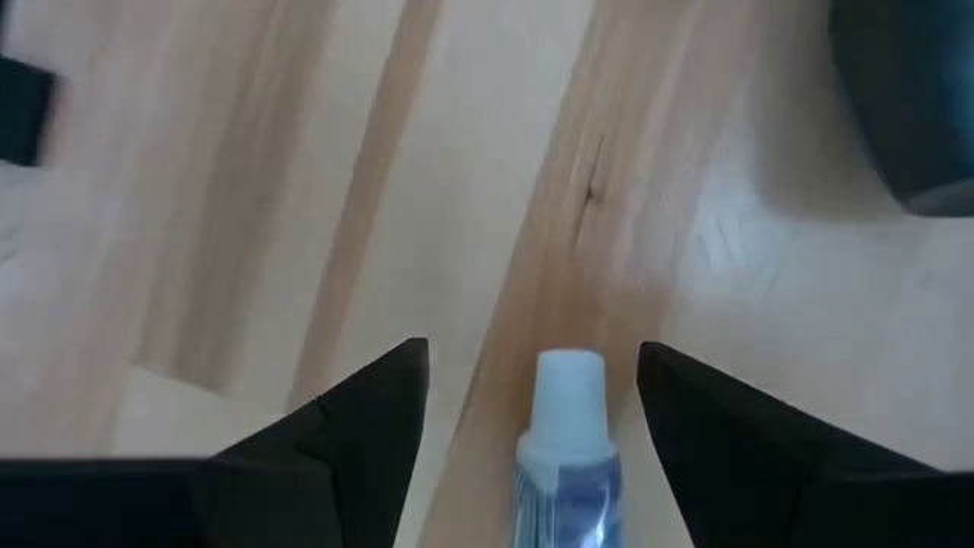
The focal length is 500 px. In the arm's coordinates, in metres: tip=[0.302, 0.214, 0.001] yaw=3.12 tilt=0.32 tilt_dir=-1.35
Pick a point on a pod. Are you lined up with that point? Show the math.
Pod: pixel (913, 105)
Spot straight below the gripper: (534, 354)
Gap right in the image ≈ 0.069 m
Gap up in the image ≈ 0.051 m
Image right, in the arm's axes = (cos(yaw), sin(yaw)) = (cos(3.12), sin(3.12)) = (-1.000, 0.022)
Image up, in the arm's axes = (-sin(yaw), cos(yaw)) = (-0.022, -1.000)
Move = gap right × image right + gap up × image up = 0.069 × (-1.000, 0.022) + 0.051 × (-0.022, -1.000) = (-0.070, -0.049) m
Target = tip + move = (0.302, 0.214) + (-0.070, -0.049) = (0.232, 0.165) m
Distance to move = √((-0.070)² + (-0.049)²) = 0.085 m
Lined up (within 0.02 m)? 0.085 ≥ 0.02, so no
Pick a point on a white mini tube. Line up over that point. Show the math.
White mini tube: pixel (568, 442)
Spot straight below the gripper: (534, 354)
Gap right in the image ≈ 0.007 m
Gap up in the image ≈ -0.018 m
Image right, in the arm's axes = (cos(yaw), sin(yaw)) = (cos(3.12), sin(3.12)) = (-1.000, 0.022)
Image up, in the arm's axes = (-sin(yaw), cos(yaw)) = (-0.022, -1.000)
Move = gap right × image right + gap up × image up = 0.007 × (-1.000, 0.022) + (-0.018) × (-0.022, -1.000) = (-0.007, 0.018) m
Target = tip + move = (0.302, 0.214) + (-0.007, 0.018) = (0.295, 0.232) m
Distance to move = √((-0.007)² + 0.018²) = 0.019 m
Lined up before moving (within 0.02 m)? 0.019 < 0.02, so yes
